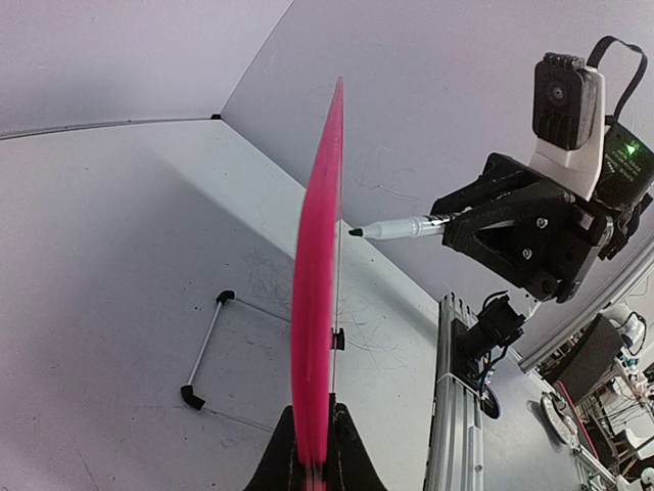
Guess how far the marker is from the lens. roughly 16.4 centimeters
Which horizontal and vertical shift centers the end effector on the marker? 5.2 centimeters to the right, 2.3 centimeters up
